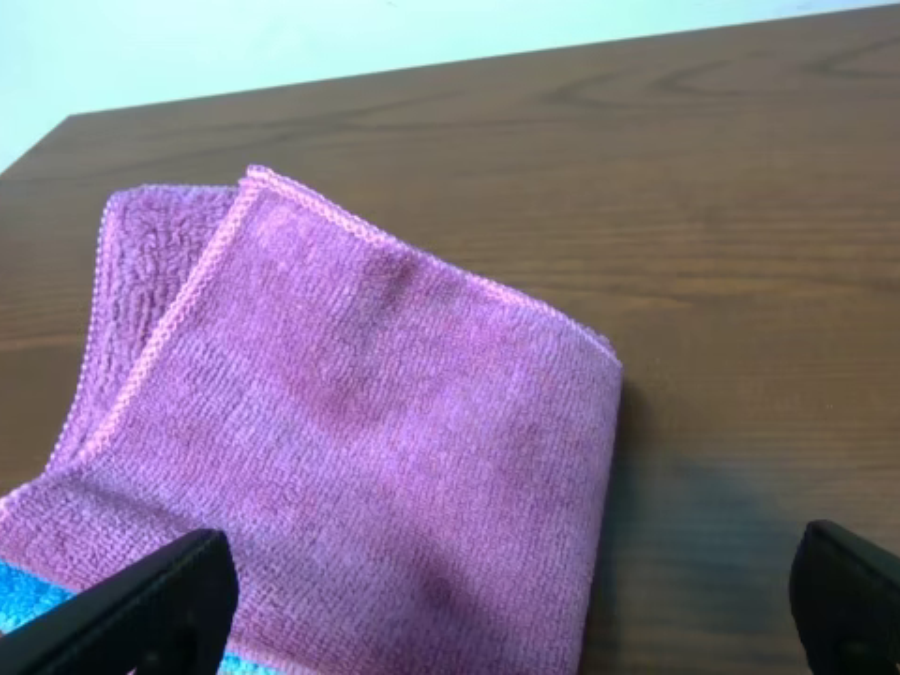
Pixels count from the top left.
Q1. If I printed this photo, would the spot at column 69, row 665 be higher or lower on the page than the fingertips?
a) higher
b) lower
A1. b)

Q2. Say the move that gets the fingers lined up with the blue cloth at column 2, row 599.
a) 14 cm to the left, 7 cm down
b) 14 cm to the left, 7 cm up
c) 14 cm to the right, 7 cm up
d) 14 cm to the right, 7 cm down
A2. a)

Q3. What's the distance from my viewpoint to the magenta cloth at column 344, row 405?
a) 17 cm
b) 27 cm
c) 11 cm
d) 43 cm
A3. a)

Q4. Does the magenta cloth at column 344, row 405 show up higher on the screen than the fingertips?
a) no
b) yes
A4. b)

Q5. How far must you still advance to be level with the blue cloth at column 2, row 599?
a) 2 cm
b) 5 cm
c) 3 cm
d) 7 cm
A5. b)

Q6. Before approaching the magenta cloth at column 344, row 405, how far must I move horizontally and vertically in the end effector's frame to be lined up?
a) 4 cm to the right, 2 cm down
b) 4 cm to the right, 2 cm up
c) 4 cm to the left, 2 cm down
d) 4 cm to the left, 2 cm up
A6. c)

